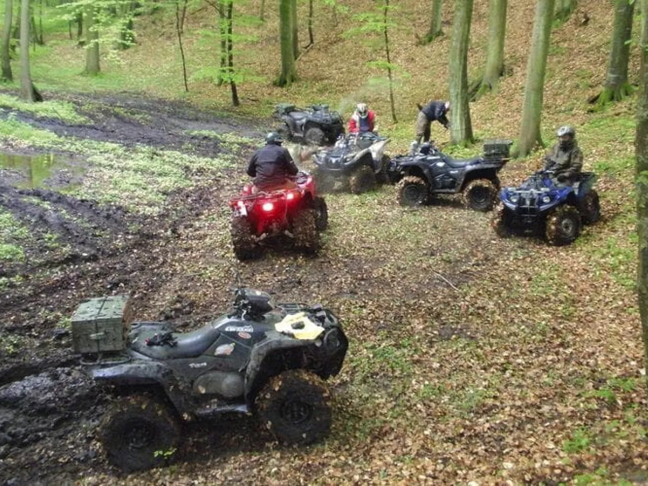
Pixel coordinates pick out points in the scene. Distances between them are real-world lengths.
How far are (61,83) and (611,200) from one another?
2402 centimetres

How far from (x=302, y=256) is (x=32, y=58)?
97.2 feet

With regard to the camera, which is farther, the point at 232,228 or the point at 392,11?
the point at 392,11

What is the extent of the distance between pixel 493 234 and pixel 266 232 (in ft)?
12.6

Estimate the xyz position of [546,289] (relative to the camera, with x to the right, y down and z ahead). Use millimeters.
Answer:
(2928, 616, 7338)

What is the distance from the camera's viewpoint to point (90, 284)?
7.79 metres

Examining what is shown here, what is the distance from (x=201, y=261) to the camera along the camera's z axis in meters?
8.76

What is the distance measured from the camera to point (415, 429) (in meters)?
4.87

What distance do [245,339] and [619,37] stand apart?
12843mm

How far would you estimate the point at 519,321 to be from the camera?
21.6 ft

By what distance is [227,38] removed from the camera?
22273 millimetres

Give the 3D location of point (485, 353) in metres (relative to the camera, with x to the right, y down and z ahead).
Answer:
(1.73, 1.18, 5.99)

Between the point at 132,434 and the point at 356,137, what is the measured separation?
9466 millimetres

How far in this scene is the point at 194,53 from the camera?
102 ft

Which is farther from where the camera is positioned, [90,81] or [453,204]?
[90,81]

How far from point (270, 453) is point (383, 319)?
2569 millimetres

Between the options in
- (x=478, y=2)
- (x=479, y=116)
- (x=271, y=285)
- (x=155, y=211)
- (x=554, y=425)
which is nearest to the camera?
(x=554, y=425)

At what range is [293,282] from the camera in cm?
786

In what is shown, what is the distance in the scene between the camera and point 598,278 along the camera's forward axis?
24.3 feet

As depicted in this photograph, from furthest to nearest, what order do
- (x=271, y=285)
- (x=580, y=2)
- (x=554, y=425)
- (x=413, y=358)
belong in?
(x=580, y=2) > (x=271, y=285) > (x=413, y=358) > (x=554, y=425)

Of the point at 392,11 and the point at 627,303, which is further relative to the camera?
the point at 392,11

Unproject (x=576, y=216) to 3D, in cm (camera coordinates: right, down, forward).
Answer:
(391, -41, 863)

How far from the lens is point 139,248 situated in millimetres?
9128
